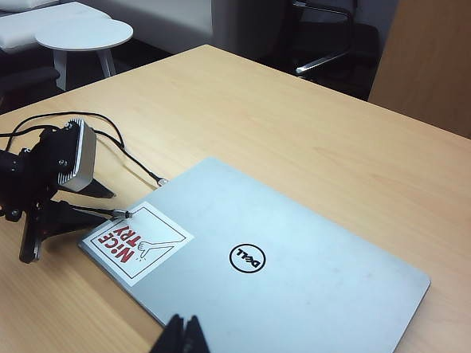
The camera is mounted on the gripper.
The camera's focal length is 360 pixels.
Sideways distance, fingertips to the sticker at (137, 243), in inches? 3.6 in left
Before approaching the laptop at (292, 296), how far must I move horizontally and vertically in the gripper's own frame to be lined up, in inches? 3.1 in right and 7.9 in down
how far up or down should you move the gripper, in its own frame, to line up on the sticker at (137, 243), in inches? 7.3 in down
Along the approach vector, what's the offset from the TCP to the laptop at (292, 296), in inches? 7.7 in
